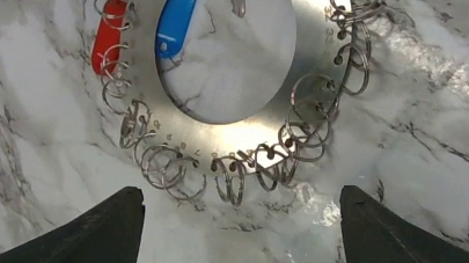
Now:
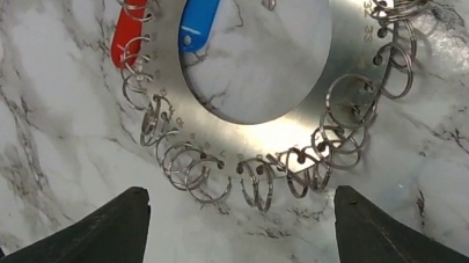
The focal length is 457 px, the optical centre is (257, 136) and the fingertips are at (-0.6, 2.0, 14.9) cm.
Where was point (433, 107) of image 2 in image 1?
[389, 102]
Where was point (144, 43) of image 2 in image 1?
[122, 50]
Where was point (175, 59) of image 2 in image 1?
[152, 65]
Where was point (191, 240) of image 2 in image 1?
[169, 237]
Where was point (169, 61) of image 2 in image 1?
[146, 67]
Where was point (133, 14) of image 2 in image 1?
[112, 23]
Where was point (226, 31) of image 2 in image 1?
[200, 38]
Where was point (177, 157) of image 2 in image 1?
[154, 157]
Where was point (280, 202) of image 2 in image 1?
[252, 196]
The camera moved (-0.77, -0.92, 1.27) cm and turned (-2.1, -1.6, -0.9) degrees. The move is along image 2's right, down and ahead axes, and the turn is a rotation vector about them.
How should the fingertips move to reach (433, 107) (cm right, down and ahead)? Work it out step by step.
In image 1: (389, 102)
Lens distortion: small
Without the rotation = (389, 102) rotated by (2.1, 1.6, 0.9) degrees = (404, 87)
Disparity in x = 404 - 433 = -29 px
Pixels from centre = 404 - 257 = 147 px
Depth = (focal length × move right - pixels from centre × move ahead) / disparity = (457 × (-0.77) - 147 × 1.27) / (-29) = (-351.89 - 186.69) / (-29) = -538.58 / (-29) = 18.6 cm
Right of the camera = (x - centre x) × depth / focal length = (433 - 257) × 18.6 / 457 = 7.2 cm
Down from the camera = (y - centre y) × depth / focal length = (107 - 136) × 18.6 / 457 = -1.2 cm
Offset = (right, down, depth) - fingertips = (7.2, -1.2, 18.6) - (-0.6, 2.0, 14.9) = (7.8, -3.2, 3.7) cm
If I closed now, would that point be between the fingertips? no
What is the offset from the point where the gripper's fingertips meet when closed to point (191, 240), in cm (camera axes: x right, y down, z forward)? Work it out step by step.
In image 1: (169, 237)
Lens distortion: small
Without the rotation = (169, 237) rotated by (2.1, 1.6, 0.9) degrees = (181, 218)
Disparity in y = 218 - 240 = -22 px
Pixels from centre = 218 - 136 = 82 px
Depth = (focal length × move down - pixels from centre × move ahead) / disparity = (457 × (-0.92) - 82 × 1.27) / (-22) = (-420.44 - 104.14) / (-22) = -524.58 / (-22) = 23.8 cm
Right of the camera = (x - centre x) × depth / focal length = (191 - 257) × 23.8 / 457 = -3.4 cm
Down from the camera = (y - centre y) × depth / focal length = (240 - 136) × 23.8 / 457 = 5.4 cm
Offset = (right, down, depth) - fingertips = (-3.4, 5.4, 23.8) - (-0.6, 2.0, 14.9) = (-2.8, 3.4, 8.9) cm
If I closed now, would that point be between the fingertips? no
